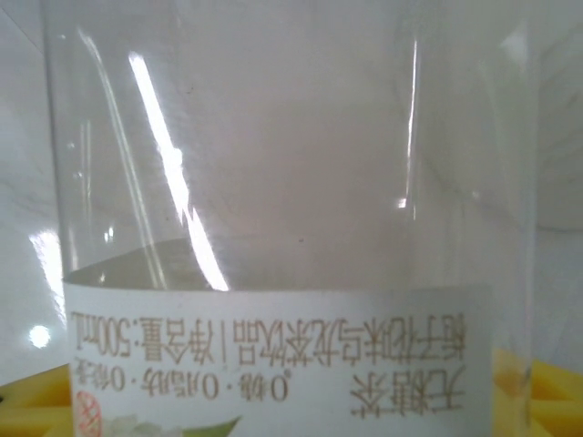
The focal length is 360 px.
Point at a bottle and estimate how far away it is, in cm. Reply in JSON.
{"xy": [294, 179], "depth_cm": 22.6}
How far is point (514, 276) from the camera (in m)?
0.218
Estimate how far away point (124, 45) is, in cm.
24.2
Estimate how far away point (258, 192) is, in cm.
22.3
